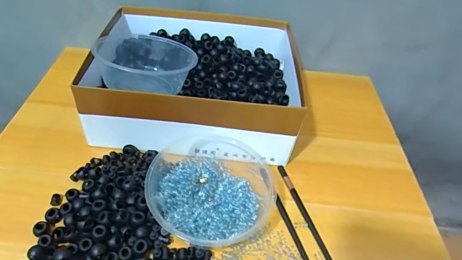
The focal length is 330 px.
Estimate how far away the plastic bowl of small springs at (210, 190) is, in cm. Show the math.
Opposite edges: (145, 190), (276, 190)
Actual size ≈ 16.3 cm
Size in the image = 276 − 145 = 131 px
Distance = focal length × actual size / size in the image = 330 × 16.3 / 131 = 41.1 cm
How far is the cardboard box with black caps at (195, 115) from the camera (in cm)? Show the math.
Opposite edges: (70, 86), (307, 111)
Actual size ≈ 37.4 cm
Size in the image = √((307 − 70)² + (111 − 86)²) = 238 px
Distance = focal length × actual size / size in the image = 330 × 37.4 / 238 = 51.9 cm
